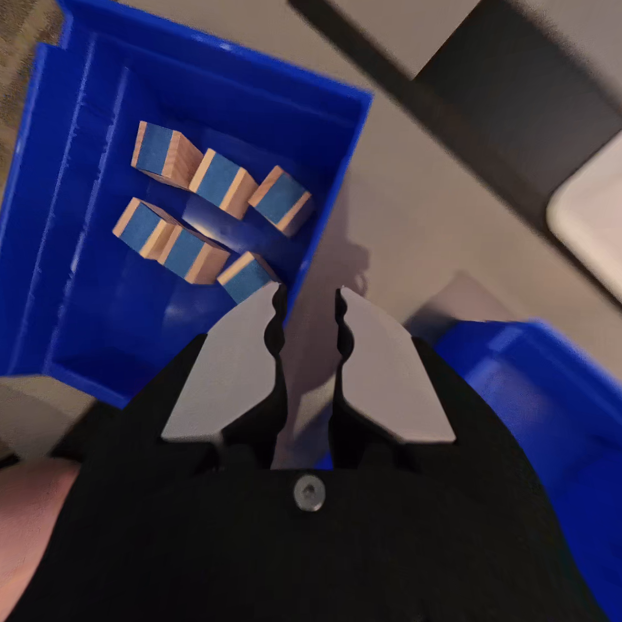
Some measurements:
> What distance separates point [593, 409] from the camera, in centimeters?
20
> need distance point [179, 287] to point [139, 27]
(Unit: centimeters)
19
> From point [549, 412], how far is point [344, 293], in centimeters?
28
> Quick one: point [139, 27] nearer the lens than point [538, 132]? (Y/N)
Y
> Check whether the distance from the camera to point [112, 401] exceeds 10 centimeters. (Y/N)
Y
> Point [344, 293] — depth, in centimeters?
12
